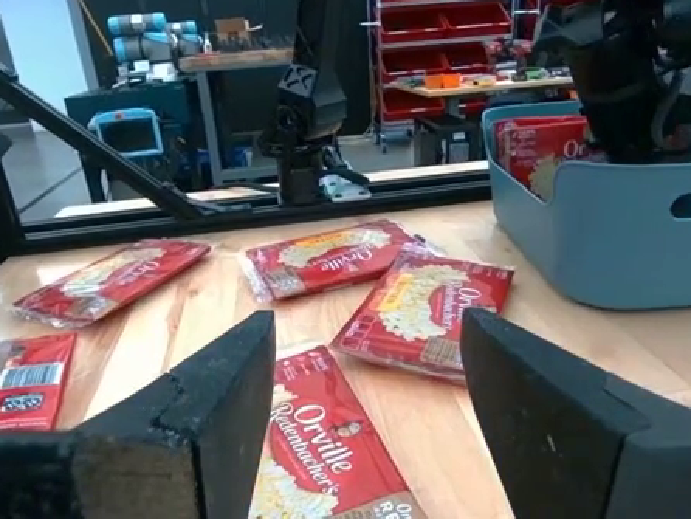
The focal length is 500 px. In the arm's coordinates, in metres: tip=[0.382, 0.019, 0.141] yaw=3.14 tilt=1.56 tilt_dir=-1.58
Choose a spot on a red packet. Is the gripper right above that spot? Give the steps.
Red packet: at (332, 456)
Going straight down, the gripper lands: below the image
Error right in the image: about -0.017 m
Error up in the image: about 0.102 m
Image right, in the arm's axes = (cos(yaw), sin(yaw)) = (cos(3.14), sin(3.14)) = (-1.000, 0.002)
Image up, in the arm's axes = (-sin(yaw), cos(yaw)) = (-0.002, -1.000)
Move = error right * image right + error up * image up = -0.017 * (-1.000, 0.002) + 0.102 * (-0.002, -1.000) = (0.017, -0.102) m
New position = tip + move = (0.382, 0.019) + (0.017, -0.102) = (0.399, -0.083) m
Distance to move = sqrt(0.017^2 + (-0.102)^2) = 0.103 m
Lined up (within 0.02 m)? 0.103 >= 0.02, so no
